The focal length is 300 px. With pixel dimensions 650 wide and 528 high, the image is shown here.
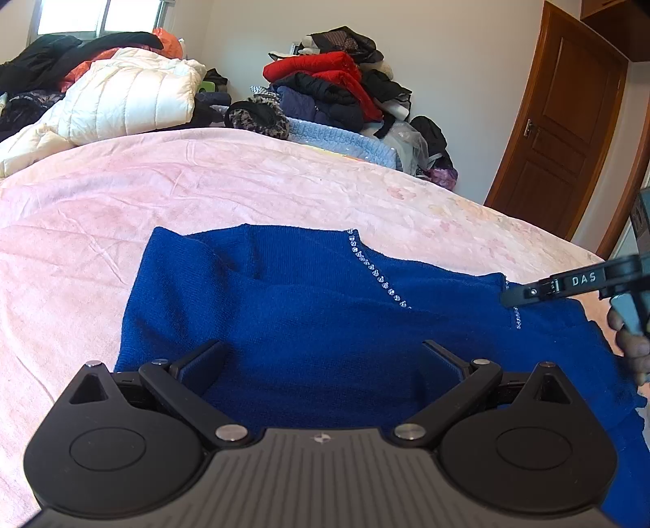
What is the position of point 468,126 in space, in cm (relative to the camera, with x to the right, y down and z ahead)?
(105.6, -103.4, 184.7)

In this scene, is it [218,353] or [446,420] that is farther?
[218,353]

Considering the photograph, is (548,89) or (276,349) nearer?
(276,349)

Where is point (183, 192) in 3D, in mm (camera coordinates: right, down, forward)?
(-142, -80, 284)

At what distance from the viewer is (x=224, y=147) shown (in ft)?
1.38

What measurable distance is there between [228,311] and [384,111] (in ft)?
5.88

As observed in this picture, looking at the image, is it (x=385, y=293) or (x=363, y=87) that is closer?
(x=385, y=293)

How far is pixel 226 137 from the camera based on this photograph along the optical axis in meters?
0.47

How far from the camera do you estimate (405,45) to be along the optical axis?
1.67 m

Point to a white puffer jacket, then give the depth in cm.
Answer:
(130,97), 41.8 cm

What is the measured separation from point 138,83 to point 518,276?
0.71 metres

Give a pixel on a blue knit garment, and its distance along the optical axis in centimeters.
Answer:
(309, 308), 17.4 centimeters

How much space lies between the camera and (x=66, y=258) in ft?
0.55

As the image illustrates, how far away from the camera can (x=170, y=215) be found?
9.73 inches

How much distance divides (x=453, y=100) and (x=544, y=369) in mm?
2271

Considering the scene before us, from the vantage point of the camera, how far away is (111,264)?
0.590 ft

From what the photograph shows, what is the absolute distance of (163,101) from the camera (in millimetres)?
443

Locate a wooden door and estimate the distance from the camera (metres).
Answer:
(564, 122), 1.555 metres

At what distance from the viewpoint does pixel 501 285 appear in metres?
0.27

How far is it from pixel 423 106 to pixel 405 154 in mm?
593
